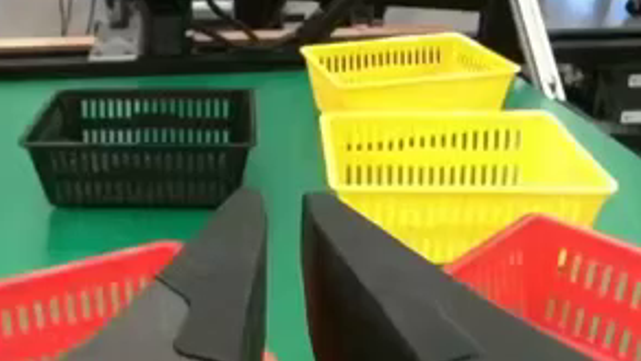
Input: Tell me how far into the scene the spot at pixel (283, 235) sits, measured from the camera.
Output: Along the camera's viewing axis, the spot at pixel (283, 235) is 447 mm out.
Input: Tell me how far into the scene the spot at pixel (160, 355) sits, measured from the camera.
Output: Along the camera's viewing axis, the spot at pixel (160, 355) is 61 mm out.
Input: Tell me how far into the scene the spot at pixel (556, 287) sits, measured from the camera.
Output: Along the camera's viewing axis, the spot at pixel (556, 287) is 371 mm out.
